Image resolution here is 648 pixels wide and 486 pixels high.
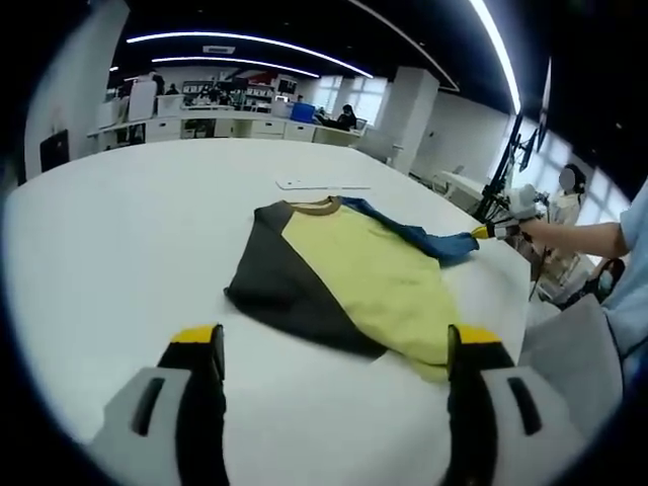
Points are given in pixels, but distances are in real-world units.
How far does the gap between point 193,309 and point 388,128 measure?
4633 mm

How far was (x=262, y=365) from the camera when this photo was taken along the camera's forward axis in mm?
166

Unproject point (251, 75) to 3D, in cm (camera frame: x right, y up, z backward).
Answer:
(-244.7, 488.6, -464.2)

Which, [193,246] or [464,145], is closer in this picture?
[193,246]

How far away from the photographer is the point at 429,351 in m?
0.189

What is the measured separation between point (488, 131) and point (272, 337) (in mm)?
5232

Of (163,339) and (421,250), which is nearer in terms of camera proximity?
(163,339)

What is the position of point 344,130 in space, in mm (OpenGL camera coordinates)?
(162, 1565, -2793)

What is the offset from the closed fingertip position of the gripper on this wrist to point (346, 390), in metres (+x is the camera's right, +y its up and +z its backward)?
(0.015, -0.091, -0.039)

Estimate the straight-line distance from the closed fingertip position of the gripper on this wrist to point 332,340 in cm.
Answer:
9.1

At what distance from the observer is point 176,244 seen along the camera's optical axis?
24.6 centimetres

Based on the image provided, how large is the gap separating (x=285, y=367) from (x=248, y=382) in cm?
3.9

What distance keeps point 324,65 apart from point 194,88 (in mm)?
3850

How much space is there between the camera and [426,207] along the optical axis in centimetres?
65.3

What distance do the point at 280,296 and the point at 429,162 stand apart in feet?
17.101

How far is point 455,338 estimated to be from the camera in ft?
0.274

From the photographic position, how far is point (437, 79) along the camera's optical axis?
3222 mm

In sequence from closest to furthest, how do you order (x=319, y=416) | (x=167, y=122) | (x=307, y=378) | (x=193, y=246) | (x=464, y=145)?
(x=319, y=416) → (x=307, y=378) → (x=193, y=246) → (x=167, y=122) → (x=464, y=145)

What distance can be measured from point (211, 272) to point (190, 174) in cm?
34.9

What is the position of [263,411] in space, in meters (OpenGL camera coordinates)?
(-0.058, -0.144, -0.128)

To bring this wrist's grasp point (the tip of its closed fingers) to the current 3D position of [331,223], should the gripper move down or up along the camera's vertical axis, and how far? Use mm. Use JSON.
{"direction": "up", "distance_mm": 79}

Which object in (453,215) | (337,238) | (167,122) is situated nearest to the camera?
(337,238)

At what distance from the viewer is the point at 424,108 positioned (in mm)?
3535

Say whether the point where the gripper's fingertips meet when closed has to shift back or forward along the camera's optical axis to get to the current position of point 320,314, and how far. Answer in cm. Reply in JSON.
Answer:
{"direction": "forward", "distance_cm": 9.6}

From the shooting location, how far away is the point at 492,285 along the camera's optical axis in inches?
14.68

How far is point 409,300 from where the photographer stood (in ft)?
0.851

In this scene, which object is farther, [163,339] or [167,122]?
[167,122]
